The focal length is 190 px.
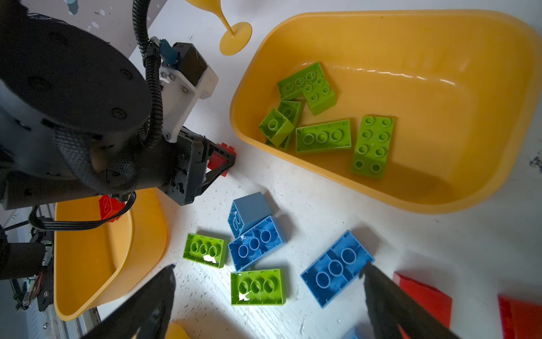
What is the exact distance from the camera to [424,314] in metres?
0.063

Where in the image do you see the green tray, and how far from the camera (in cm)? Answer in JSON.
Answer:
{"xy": [439, 117], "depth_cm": 19.5}

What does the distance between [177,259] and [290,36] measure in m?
0.330

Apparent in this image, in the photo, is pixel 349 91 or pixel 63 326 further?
pixel 63 326

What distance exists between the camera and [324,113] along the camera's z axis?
0.249 metres

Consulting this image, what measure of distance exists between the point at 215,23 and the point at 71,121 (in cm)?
44.4

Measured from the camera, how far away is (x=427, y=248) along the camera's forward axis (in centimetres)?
17.2

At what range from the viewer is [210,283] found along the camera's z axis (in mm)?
248

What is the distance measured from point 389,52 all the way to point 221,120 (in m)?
0.248

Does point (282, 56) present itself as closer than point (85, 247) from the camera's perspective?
Yes

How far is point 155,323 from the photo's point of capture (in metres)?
0.081

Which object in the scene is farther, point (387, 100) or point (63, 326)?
point (63, 326)

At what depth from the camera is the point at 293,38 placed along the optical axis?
0.251 meters

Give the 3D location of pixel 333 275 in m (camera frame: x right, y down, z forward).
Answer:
(0.058, 0.094, 0.176)

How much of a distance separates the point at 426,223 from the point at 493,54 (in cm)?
14.2

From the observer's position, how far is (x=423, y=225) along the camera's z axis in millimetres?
178

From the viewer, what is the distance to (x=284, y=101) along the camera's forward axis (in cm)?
26.4

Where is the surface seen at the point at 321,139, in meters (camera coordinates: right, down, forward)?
(0.062, -0.031, 0.230)
